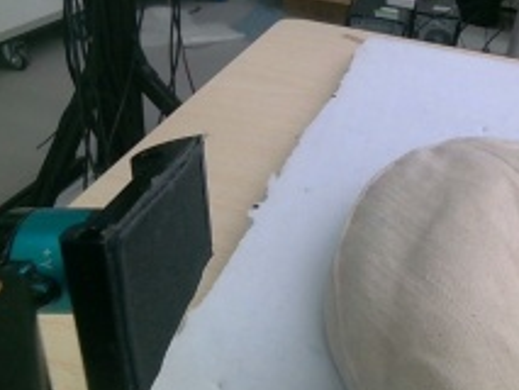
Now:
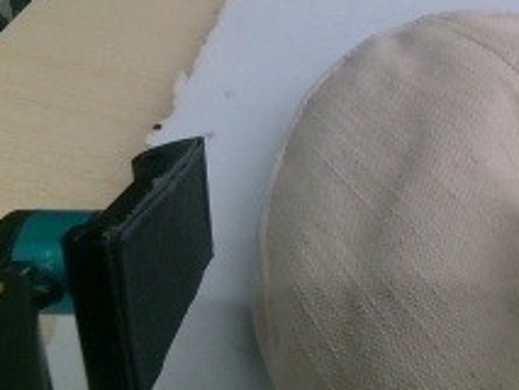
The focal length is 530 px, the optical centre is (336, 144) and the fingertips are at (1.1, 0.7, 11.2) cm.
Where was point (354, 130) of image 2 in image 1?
[401, 200]
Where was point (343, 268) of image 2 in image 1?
[393, 271]
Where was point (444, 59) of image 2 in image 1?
[465, 160]
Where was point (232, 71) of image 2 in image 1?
[310, 176]
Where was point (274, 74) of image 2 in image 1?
[341, 179]
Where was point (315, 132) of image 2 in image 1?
[374, 203]
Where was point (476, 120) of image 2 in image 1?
[484, 192]
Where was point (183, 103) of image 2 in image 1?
[274, 194]
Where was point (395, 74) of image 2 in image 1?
[431, 169]
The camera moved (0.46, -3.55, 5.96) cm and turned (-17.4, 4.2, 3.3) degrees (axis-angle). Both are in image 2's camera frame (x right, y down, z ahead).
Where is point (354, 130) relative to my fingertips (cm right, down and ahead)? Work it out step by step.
In image 1: (401, 200)
Lens distortion: small
With the camera's turn undone = (401, 200) rotated by (17.4, -4.2, -3.3) degrees = (361, 35)
Disparity in y = 35 - 130 = -95 px
Pixels from centre = 35 - 144 = -109 px
Depth = (focal length * move down - pixels from centre * move ahead) / disparity = (530 * (-3.55) - (-109) * 5.96) / (-95) = (-1881.5 - (-649.64)) / (-95) = -1231.86 / (-95) = 13.0 cm
Right of the camera = (x - centre x) * depth / focal length = (354 - 336) * 13.0 / 530 = 0.4 cm
Down from the camera = (y - centre y) * depth / focal length = (130 - 144) * 13.0 / 530 = -0.3 cm
From the fingertips = (right, down, depth) - fingertips = (0.4, -0.3, 13.0) - (1.1, 0.7, 11.2) = (-0.7, -1.0, 1.8) cm
Would the fingertips close on that exact spot? no
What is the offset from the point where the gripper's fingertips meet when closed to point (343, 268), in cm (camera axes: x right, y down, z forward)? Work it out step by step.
In image 1: (393, 271)
Lens distortion: small
With the camera's turn undone = (393, 271) rotated by (17.4, -4.2, -3.3) degrees = (355, 105)
Disparity in y = 105 - 268 = -163 px
Pixels from centre = 105 - 144 = -39 px
Depth = (focal length * move down - pixels from centre * move ahead) / disparity = (530 * (-3.55) - (-39) * 5.96) / (-163) = (-1881.5 - (-232.44)) / (-163) = -1649.06 / (-163) = 10.1 cm
Right of the camera = (x - centre x) * depth / focal length = (343 - 336) * 10.1 / 530 = 0.1 cm
Down from the camera = (y - centre y) * depth / focal length = (268 - 144) * 10.1 / 530 = 2.4 cm
From the fingertips = (right, down, depth) - fingertips = (0.1, 2.4, 10.1) - (1.1, 0.7, 11.2) = (-1.0, 1.7, -1.1) cm
Would the fingertips close on that exact spot? maybe
